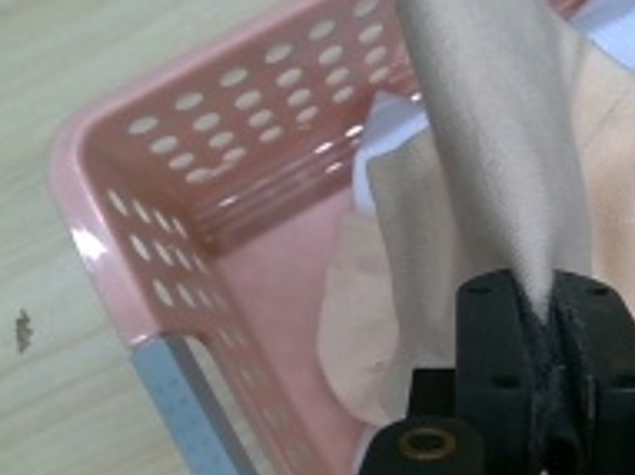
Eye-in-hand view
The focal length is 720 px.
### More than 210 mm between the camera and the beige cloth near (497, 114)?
Nope

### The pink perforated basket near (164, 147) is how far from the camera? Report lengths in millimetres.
Roughly 249 mm

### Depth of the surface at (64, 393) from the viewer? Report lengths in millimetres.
Roughly 294 mm

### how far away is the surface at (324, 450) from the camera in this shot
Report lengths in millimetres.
Roughly 270 mm

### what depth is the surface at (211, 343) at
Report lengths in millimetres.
Roughly 235 mm

